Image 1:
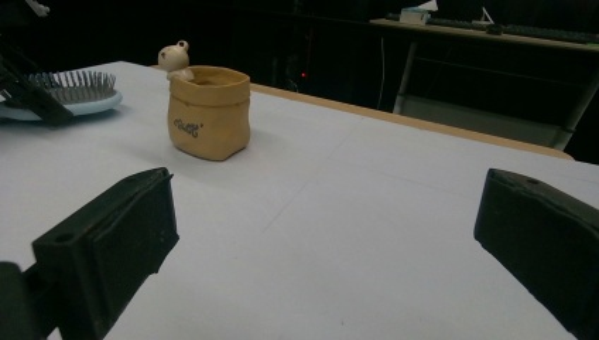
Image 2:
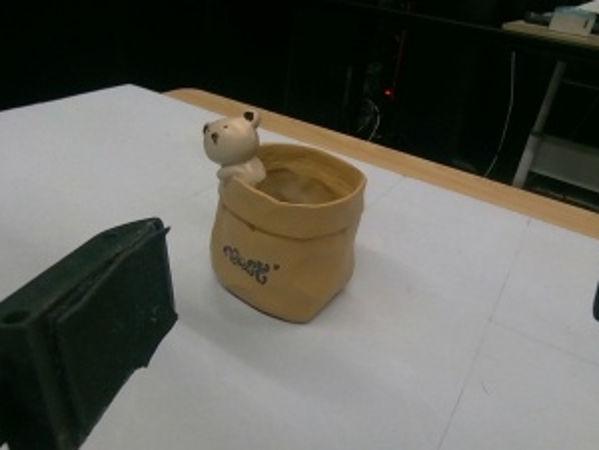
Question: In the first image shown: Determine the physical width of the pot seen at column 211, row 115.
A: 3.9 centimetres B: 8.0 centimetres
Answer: B

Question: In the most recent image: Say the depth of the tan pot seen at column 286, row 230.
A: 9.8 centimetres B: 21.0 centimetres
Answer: B

